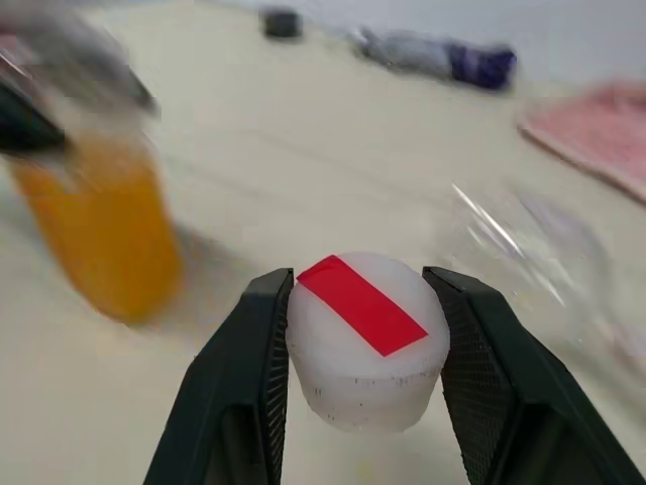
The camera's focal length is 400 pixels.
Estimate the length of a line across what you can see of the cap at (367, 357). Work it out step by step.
Real span: about 3.9 cm
Endpoints: (367, 253), (367, 432)
Span in pixels = 432 - 253 = 179 px
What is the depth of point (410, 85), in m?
0.510
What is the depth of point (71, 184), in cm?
16.7
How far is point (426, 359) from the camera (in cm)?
7.4
